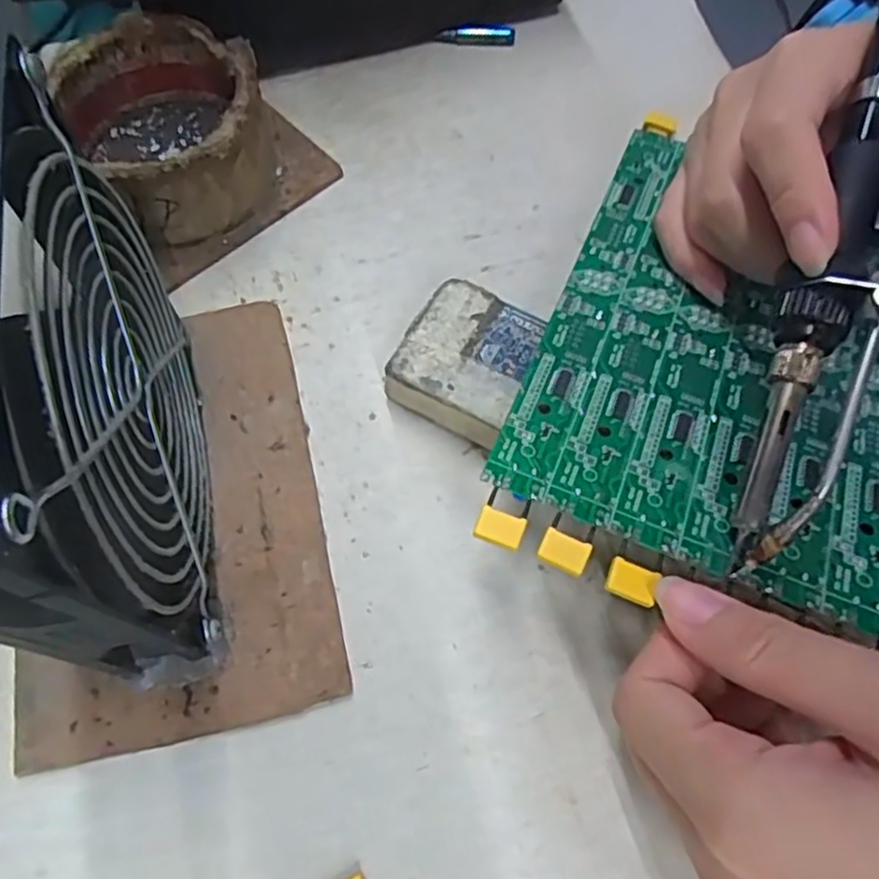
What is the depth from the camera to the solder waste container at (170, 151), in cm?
27.4
